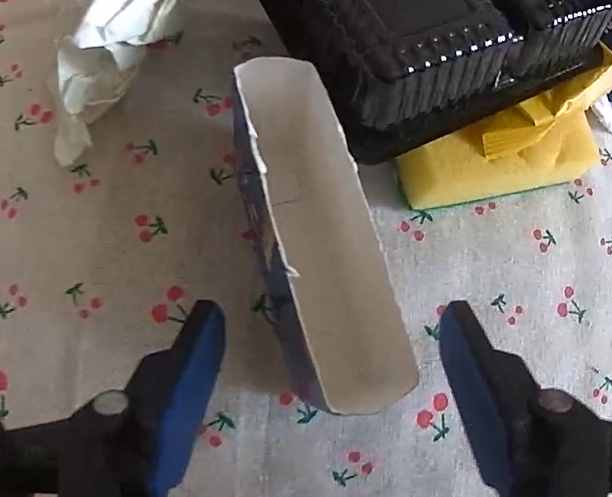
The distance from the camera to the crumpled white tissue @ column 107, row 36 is 0.115m.
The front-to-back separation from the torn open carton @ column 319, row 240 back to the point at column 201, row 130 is 0.065m.
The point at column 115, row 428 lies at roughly 0.073m from the camera.
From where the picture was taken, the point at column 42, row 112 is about 0.165m away.
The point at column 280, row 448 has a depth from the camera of 0.146m.
